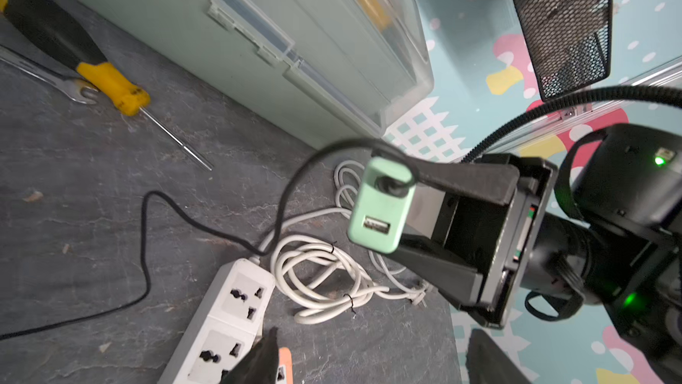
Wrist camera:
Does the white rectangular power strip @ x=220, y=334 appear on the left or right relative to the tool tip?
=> left
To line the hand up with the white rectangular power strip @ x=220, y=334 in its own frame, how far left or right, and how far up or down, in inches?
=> 5.0 inches left / 4.1 inches down
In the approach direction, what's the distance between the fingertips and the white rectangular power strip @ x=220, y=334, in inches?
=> about 3.4 inches
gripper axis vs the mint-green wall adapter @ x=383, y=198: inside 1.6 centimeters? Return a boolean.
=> false
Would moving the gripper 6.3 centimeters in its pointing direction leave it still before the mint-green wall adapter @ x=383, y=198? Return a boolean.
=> false
